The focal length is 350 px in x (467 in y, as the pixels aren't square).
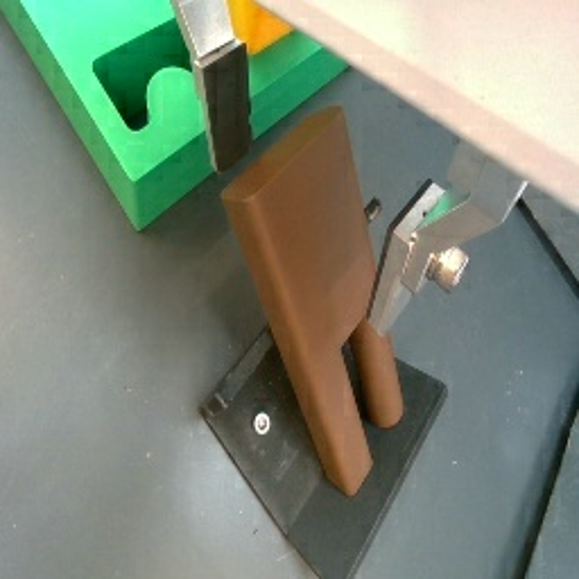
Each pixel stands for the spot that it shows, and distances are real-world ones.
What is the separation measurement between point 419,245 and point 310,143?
0.186 feet

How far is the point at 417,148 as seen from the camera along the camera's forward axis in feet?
1.063

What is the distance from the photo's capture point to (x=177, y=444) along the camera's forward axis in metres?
0.205

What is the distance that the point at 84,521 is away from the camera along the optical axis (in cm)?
18.3

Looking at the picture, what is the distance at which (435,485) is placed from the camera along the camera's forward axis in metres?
0.253

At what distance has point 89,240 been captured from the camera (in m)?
0.214

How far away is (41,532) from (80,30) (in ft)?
0.650

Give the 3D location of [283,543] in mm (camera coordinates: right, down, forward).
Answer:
(1, 115, 211)

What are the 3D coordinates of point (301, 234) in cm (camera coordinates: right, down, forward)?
(0.8, -1.7, 14.7)

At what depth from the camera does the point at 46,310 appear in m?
0.199

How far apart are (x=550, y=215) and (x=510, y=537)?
0.739 ft

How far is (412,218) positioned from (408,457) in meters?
0.138

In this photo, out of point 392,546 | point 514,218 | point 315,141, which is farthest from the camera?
point 514,218

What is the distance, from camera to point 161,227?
23.1cm

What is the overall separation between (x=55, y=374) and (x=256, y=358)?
116mm

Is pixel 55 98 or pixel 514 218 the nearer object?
pixel 55 98

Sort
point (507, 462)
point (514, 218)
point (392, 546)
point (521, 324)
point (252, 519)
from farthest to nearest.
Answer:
1. point (514, 218)
2. point (521, 324)
3. point (507, 462)
4. point (392, 546)
5. point (252, 519)

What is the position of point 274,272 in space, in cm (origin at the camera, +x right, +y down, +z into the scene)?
(-0.3, -0.5, 14.4)

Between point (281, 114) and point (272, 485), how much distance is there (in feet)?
0.656

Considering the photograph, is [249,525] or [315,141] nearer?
[315,141]

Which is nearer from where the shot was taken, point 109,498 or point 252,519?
point 109,498

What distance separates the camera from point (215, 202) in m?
0.247

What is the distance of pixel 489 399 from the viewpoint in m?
0.287
